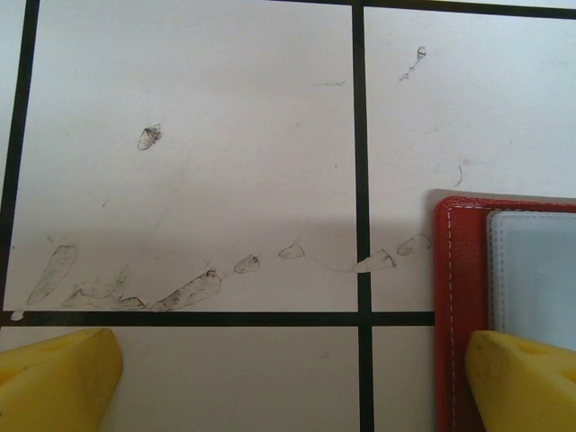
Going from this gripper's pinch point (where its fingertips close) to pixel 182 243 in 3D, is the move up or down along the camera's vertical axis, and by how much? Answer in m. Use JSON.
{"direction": "up", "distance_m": 0.027}

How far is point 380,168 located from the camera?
0.11 m

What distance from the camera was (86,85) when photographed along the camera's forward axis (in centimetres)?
10.4

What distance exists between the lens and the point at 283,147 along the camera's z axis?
106mm

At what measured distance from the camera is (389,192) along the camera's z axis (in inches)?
4.17

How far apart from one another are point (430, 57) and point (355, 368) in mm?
98

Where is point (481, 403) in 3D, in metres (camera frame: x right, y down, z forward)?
(0.048, 0.046, 0.087)

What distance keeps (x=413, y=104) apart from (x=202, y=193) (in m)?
0.07

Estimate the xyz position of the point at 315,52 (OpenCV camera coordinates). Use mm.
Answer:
(9, -52, 111)

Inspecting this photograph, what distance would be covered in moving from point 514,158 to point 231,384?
0.11 metres

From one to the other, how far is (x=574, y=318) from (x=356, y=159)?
0.07 meters

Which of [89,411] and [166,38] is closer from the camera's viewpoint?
[89,411]

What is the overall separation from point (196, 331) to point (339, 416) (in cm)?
4.5

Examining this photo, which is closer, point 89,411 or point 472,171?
point 89,411

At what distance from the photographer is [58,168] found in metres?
0.10

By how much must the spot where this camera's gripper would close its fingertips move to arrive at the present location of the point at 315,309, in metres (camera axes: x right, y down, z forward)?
(0.007, -0.009, 0.006)

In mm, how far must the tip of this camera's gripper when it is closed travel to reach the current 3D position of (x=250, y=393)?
17

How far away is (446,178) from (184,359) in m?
0.09

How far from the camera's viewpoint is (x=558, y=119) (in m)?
0.11

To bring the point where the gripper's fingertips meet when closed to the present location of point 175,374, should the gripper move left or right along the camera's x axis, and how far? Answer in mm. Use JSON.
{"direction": "left", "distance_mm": 31}

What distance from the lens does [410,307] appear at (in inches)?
3.99

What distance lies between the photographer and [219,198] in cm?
10.2

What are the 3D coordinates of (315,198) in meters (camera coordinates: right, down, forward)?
(0.008, -0.006, 0.104)

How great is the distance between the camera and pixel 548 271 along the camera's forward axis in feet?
0.32
